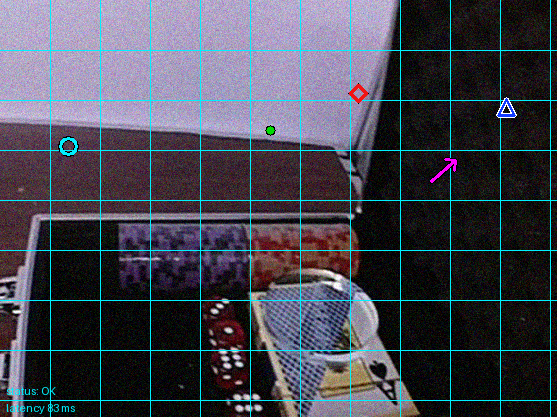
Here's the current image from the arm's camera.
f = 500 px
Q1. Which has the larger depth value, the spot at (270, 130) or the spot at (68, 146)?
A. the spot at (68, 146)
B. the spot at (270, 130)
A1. B

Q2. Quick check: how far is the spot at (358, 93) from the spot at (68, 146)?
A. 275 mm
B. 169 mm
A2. A

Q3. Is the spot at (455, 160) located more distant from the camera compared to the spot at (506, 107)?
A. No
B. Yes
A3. B

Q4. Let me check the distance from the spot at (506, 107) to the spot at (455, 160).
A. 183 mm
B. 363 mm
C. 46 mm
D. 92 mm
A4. C

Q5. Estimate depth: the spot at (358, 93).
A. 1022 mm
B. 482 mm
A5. B

